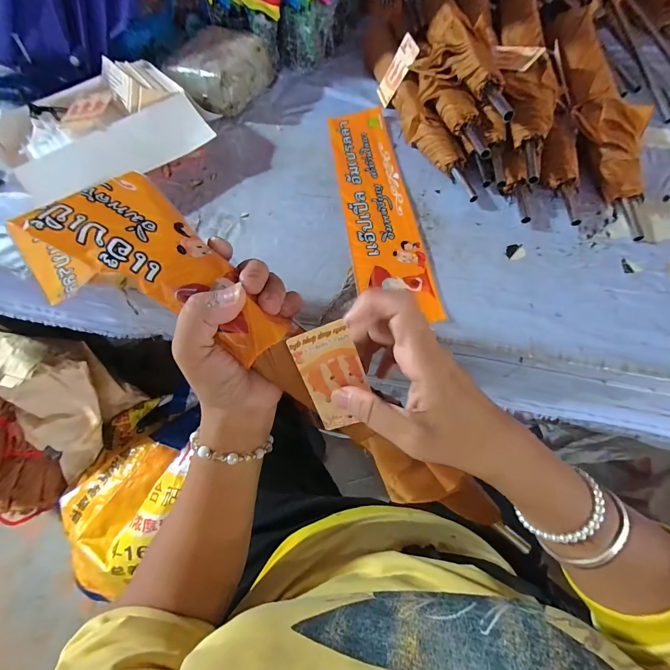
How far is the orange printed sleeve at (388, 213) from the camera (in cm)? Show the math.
Edge pixels: (365, 109), (430, 322)
Actual size ≈ 25.8 cm
Size in the image = √((430 − 365)² + (322 − 109)²) = 223 px
Focal length ≈ 320 px
Depth = focal length × actual size ÷ size in the image = 320 × 25.8 ÷ 223 = 37.0 cm
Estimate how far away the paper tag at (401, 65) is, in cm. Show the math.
Edge pixels: (414, 40), (380, 103)
Actual size ≈ 9.7 cm
Size in the image = √((414 − 380)² + (103 − 40)²) = 72 px
Depth = focal length × actual size ÷ size in the image = 320 × 9.7 ÷ 72 = 43.1 cm
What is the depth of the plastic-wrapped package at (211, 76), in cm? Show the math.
Edge pixels: (194, 101), (259, 36)
Actual size ≈ 13.2 cm
Size in the image = √((259 − 194)² + (101 − 36)²) = 92 px
Depth = focal length × actual size ÷ size in the image = 320 × 13.2 ÷ 92 = 45.9 cm
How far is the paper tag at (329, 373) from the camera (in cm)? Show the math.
Edge pixels: (313, 328), (356, 423)
Actual size ≈ 7.0 cm
Size in the image = √((356 − 313)² + (423 − 328)²) = 104 px
Depth = focal length × actual size ÷ size in the image = 320 × 7.0 ÷ 104 = 21.5 cm
